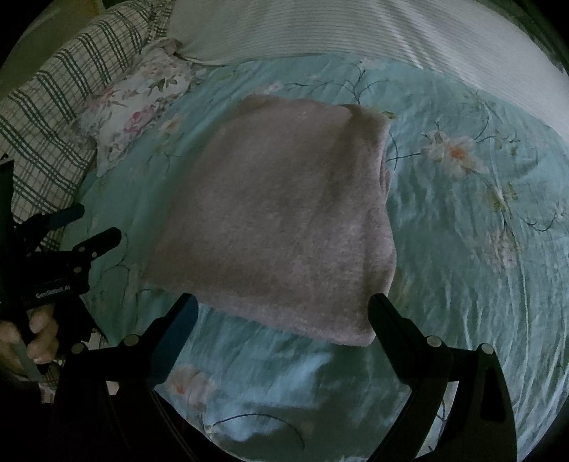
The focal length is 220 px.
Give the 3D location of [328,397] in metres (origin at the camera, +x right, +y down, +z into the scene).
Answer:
(0.035, 0.123, 0.133)

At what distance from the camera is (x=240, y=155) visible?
0.765 ft

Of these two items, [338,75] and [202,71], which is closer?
[338,75]

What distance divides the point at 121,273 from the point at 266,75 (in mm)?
483

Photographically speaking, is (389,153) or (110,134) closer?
(389,153)

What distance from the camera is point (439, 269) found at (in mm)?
153

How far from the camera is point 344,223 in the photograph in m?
0.171

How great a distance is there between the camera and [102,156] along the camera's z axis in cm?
39.6

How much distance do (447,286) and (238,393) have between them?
0.197m

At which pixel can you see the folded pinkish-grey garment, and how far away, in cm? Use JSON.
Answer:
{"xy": [281, 220], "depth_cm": 18.7}

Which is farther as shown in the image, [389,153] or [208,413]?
[389,153]

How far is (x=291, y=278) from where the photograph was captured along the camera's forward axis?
0.538ft

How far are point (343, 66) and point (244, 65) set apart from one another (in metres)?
0.267

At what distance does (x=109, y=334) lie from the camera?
196 millimetres

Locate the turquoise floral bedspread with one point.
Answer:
[480,248]

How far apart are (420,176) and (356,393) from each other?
0.777ft

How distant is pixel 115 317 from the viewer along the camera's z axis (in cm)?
20.6

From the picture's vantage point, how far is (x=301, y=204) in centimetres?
18.9

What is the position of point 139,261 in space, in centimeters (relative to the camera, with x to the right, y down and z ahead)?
(-18.5, 3.1, 24.0)
